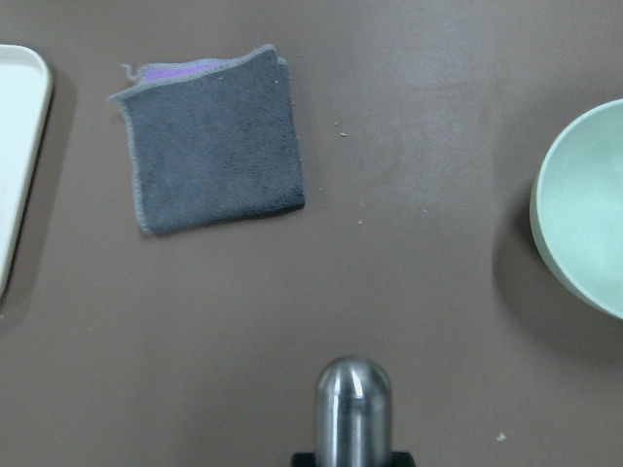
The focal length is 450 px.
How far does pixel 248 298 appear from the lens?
0.318 metres

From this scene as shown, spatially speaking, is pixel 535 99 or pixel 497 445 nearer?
pixel 497 445

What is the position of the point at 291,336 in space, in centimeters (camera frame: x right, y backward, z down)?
(-1.5, -31.0, 7.2)

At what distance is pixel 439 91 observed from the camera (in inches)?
13.13

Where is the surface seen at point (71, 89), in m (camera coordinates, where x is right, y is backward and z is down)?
(-0.194, -0.361, -0.114)

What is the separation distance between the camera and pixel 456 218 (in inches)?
12.41

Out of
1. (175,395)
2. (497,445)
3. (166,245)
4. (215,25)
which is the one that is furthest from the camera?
(215,25)

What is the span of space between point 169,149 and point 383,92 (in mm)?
164

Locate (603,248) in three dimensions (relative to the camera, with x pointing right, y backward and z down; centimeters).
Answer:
(19.2, -29.8, 1.1)

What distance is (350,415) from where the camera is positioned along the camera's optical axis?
0.127 metres

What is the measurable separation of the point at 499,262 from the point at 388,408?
204mm

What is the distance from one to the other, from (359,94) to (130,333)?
241 millimetres

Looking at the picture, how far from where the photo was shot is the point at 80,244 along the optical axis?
33.6 centimetres

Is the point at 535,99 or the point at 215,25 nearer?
the point at 535,99

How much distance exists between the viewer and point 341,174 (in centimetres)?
32.9

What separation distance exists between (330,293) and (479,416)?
0.408 ft

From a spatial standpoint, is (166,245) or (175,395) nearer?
(175,395)

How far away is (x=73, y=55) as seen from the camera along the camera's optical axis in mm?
366

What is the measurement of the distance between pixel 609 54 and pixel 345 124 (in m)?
0.200

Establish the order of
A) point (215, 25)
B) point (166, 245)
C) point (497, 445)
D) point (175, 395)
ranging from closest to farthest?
point (497, 445) → point (175, 395) → point (166, 245) → point (215, 25)

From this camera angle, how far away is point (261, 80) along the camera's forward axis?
334mm

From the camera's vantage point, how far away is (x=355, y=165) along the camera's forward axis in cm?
32.9

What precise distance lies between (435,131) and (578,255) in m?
0.127
